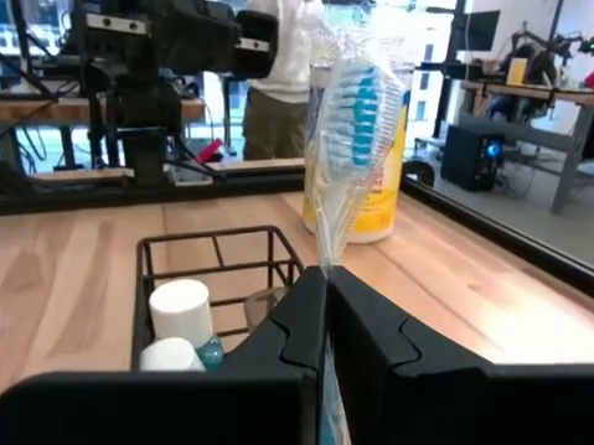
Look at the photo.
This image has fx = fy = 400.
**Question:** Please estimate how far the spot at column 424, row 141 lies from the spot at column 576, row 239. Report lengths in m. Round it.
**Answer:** It's about 1.95 m.

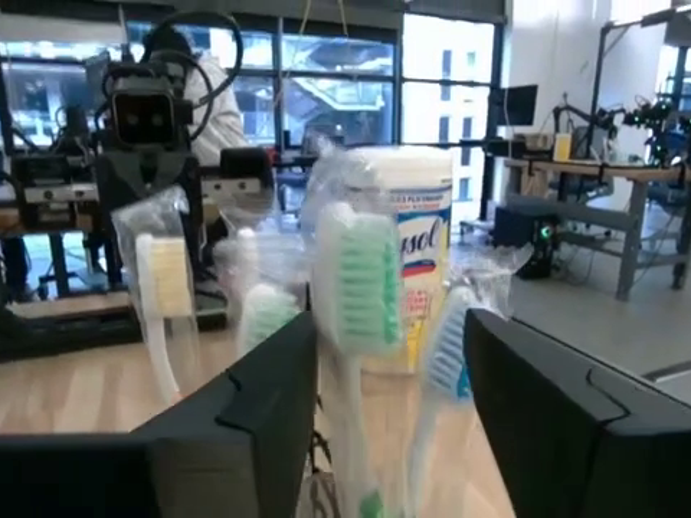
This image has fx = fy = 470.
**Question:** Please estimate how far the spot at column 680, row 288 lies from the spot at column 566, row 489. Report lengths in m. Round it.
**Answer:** It's about 3.74 m.

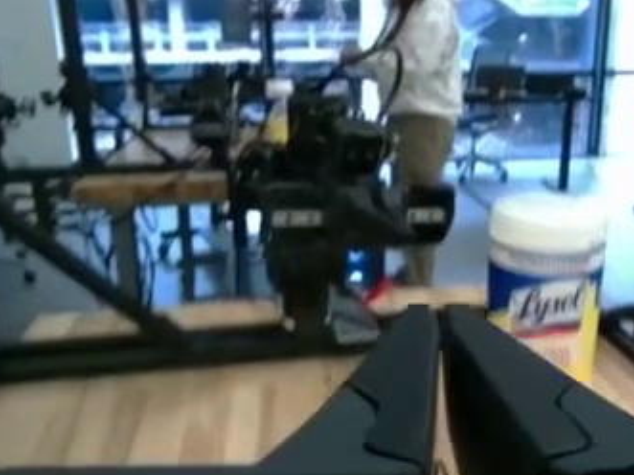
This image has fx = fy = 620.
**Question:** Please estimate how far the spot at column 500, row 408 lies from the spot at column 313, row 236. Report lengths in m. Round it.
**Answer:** It's about 0.48 m.

